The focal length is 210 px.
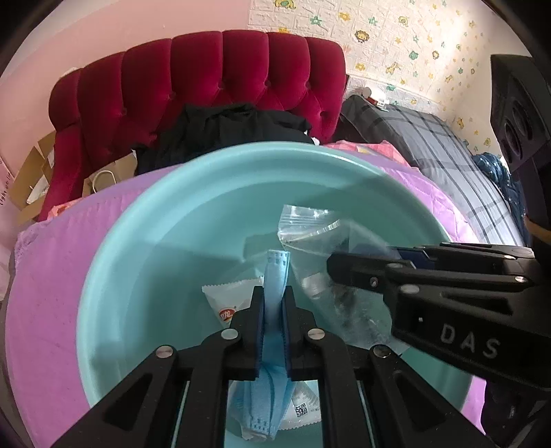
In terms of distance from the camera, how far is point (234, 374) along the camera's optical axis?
0.07 m

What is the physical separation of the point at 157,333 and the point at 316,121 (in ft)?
3.12

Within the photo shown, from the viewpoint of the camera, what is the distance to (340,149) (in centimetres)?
32.5

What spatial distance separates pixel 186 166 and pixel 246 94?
2.341 feet

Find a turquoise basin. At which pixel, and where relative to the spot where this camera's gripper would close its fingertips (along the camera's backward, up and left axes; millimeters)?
[145, 214], offset (18, 50, 77)

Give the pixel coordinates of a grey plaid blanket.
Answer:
(448,155)

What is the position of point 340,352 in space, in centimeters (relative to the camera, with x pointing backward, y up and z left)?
(-6.5, -4.0, -2.5)

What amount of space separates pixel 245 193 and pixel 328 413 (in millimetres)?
147

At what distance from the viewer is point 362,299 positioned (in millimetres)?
128

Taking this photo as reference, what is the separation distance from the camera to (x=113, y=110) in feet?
1.60

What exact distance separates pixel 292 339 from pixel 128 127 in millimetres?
838

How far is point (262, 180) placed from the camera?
6.24 inches

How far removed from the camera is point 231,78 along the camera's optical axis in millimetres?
597

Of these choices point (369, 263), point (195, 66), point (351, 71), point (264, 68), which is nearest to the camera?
point (369, 263)

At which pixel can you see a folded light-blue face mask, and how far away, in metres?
(276, 276), 0.109 metres

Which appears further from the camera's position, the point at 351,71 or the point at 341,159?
the point at 351,71

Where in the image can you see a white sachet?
[227,300]

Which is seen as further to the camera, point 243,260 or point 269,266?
point 243,260

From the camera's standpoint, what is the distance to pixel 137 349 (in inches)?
3.92

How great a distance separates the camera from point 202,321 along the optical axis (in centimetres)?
16.3

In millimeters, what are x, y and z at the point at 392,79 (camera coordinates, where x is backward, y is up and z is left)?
(-872, 987, -750)
